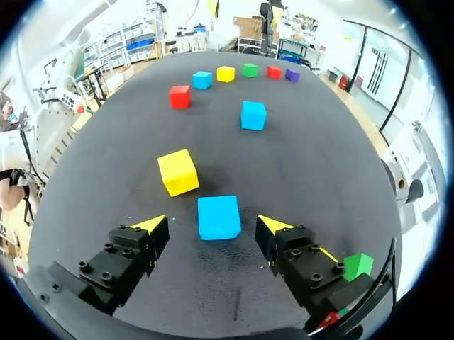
Query: Jaw opening for the yellow cube @ column 179, row 173 (m)?
Result: Roughly 0.030m.
Query: Which sits further from the lens, the yellow cube @ column 179, row 173 or the blue cube @ column 220, row 223?
Result: The yellow cube.
